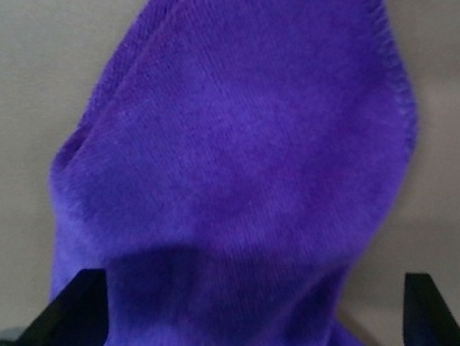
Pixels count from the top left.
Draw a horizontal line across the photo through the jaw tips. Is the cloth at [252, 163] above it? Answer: yes
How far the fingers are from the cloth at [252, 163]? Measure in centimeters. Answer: 4.2
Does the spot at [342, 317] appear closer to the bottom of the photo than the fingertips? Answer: yes
